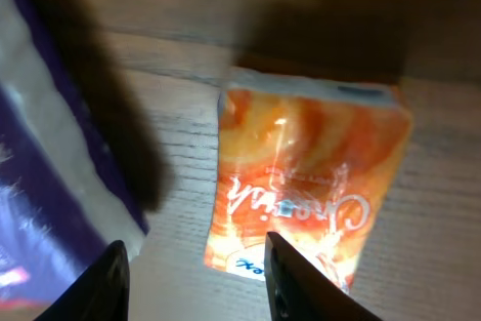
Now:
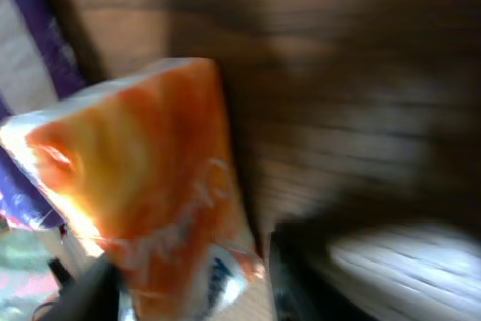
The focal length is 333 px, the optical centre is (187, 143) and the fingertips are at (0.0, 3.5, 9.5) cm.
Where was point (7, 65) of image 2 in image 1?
[49, 127]
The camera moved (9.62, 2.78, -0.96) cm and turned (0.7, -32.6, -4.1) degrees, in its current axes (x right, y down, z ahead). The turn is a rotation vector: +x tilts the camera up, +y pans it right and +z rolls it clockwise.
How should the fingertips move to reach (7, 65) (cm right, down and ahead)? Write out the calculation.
Same point in image 1: (49, 127)
Lens distortion: small
Without the rotation = (49, 127) rotated by (-0.7, 32.6, 4.1) degrees = (247, 129)
Shift in x = 247 - 7 = 240 px
Pixels from centre = 247 - 187 = 60 px
Depth = (focal length * move right - pixels from centre * move ahead) / shift = (333 * 9.62 - 60 * (-0.96)) / 240 = (3203.46 - (-57.6)) / 240 = 3261.06 / 240 = 13.6 cm
Right of the camera = (x - centre x) * depth / focal length = (7 - 187) * 13.6 / 333 = -7.4 cm
Down from the camera = (y - centre y) * depth / focal length = (65 - 143) * 13.6 / 333 = -3.2 cm
From the fingertips = (right, down, depth) - fingertips = (-7.4, -3.2, 13.6) - (0.0, 3.5, 9.5) = (-7.4, -6.7, 4.1) cm
Between the fingers? no
